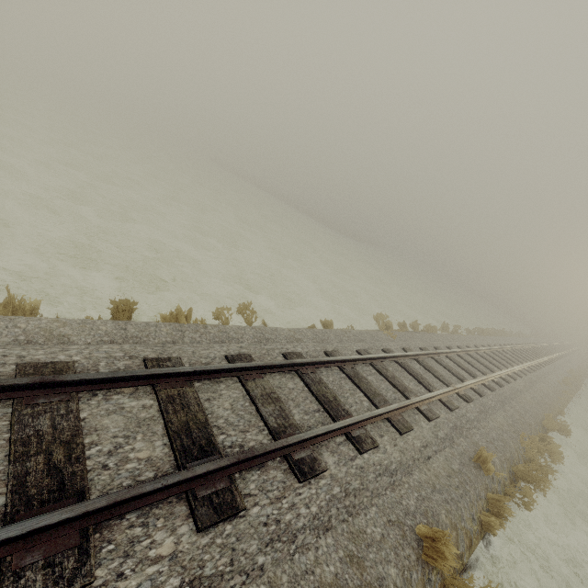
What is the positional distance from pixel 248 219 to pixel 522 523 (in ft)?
77.6

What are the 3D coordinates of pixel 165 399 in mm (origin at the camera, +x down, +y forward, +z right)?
(1431, 3998, -1743)

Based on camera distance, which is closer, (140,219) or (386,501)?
(386,501)

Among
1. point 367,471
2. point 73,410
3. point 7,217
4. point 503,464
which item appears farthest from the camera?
point 7,217

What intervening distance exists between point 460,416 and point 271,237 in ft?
58.2

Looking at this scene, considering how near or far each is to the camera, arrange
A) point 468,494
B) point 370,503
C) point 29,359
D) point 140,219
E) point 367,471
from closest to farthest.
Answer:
1. point 29,359
2. point 370,503
3. point 367,471
4. point 468,494
5. point 140,219

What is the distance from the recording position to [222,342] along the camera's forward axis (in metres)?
6.12

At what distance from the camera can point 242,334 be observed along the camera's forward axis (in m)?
6.70

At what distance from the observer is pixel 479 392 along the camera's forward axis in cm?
981

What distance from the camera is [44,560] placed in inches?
87.8

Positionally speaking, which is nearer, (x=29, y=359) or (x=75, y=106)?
(x=29, y=359)

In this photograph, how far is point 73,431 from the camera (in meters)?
3.12

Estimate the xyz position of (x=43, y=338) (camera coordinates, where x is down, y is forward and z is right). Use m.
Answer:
(0.64, 4.22, -3.59)

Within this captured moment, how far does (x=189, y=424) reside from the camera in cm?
382

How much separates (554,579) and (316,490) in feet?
20.2

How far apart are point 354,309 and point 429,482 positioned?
35.0 ft

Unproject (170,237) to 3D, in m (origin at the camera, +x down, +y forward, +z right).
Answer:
(-2.57, 13.35, -5.61)

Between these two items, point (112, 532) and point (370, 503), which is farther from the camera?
point (370, 503)

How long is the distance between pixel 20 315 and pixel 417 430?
7.65 metres

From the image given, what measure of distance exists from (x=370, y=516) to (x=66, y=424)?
3.99 m

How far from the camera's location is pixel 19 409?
3070mm

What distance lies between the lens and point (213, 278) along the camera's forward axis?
451 inches
